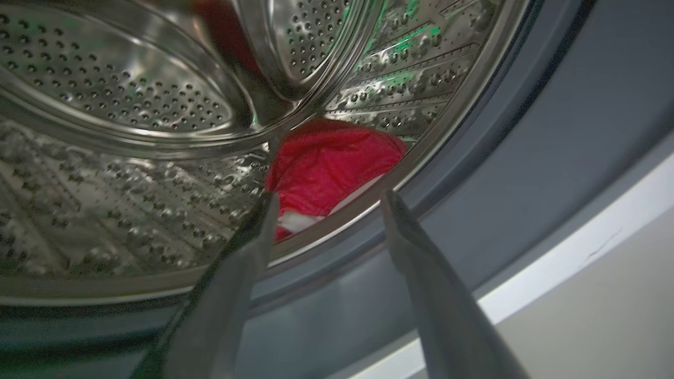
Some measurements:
How much more distant than the point at column 453, row 201 is the point at column 130, row 25 in m?
=> 0.13
Calculate the distance from the point at column 340, row 77 to the point at column 357, row 255. Measure in m.
=> 0.33
Could you check which is nearer to the camera, the point at column 368, row 349 or the point at column 130, row 334?
=> point at column 130, row 334
Give me the range from the camera to the point at column 340, row 77. Measure in m.
=> 0.44
Depth to the point at column 357, row 255, please. Measure in m.
=> 0.20
What distance is the point at column 55, row 322 from the camera at in m?
=> 0.12
